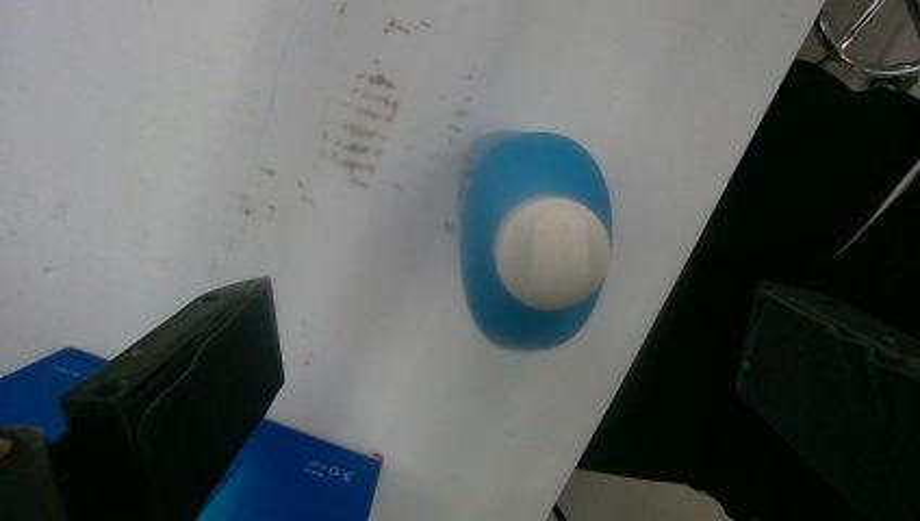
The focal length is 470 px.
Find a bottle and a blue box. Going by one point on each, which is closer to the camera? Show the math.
Bottle: at (484, 270), depth ≈ 15.3 cm
Blue box: at (294, 478), depth ≈ 31.5 cm
Comparison: 15.3 < 31.5
Closer to the camera: bottle
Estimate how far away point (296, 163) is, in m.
0.312
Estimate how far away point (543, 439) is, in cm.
36.3
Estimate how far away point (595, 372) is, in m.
0.350
